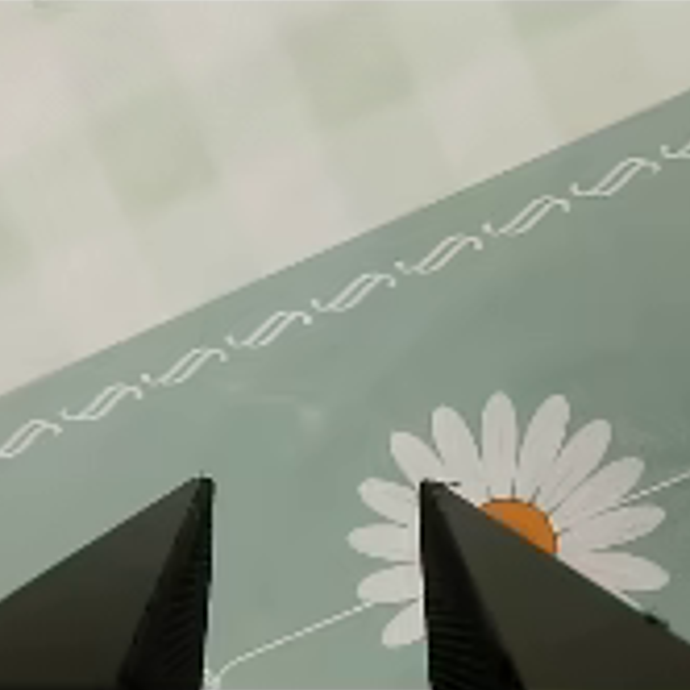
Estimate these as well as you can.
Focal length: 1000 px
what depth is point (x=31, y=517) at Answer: 15.2in
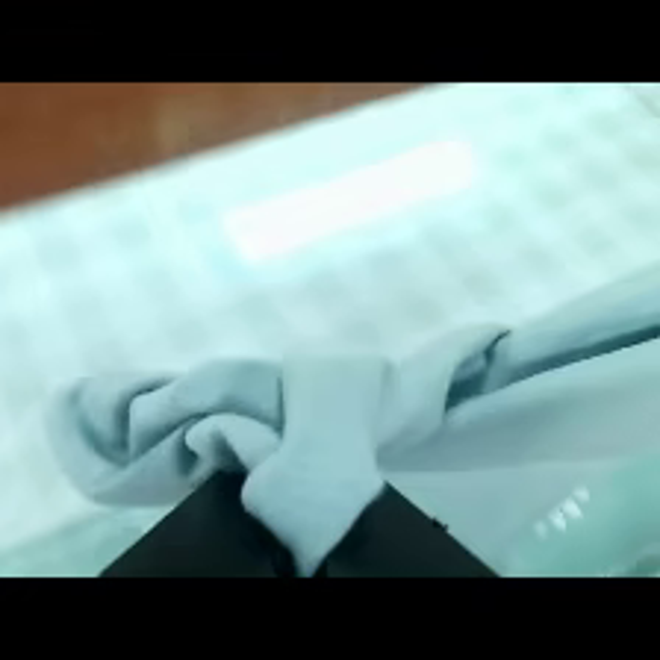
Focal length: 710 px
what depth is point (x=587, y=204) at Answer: 32.7in
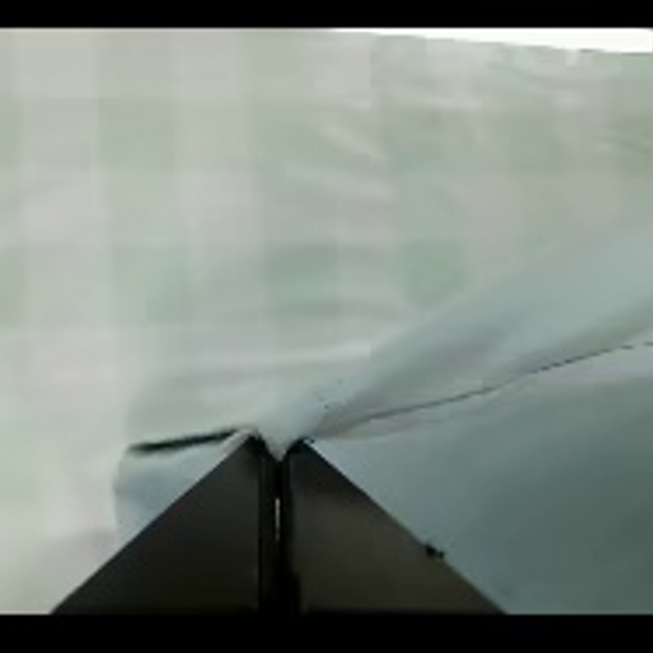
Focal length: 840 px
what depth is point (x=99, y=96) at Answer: 16.8in
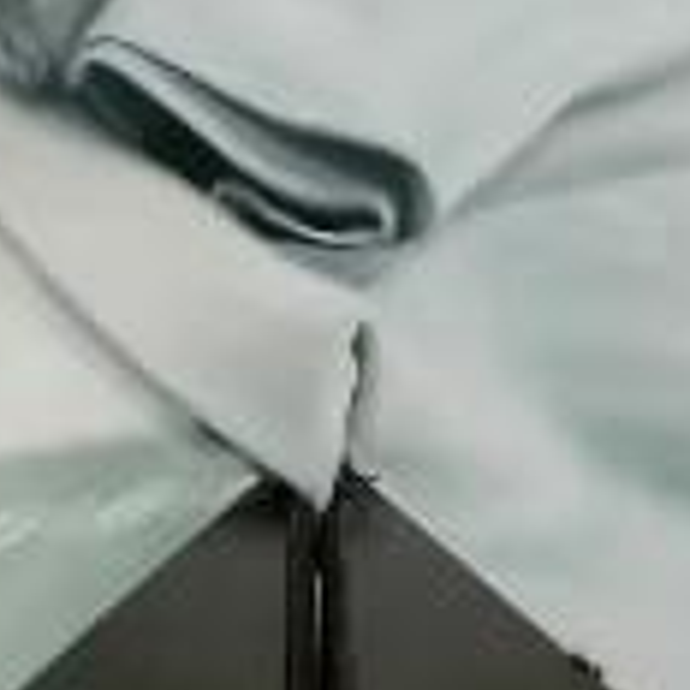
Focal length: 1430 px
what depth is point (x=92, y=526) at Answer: 15.0in
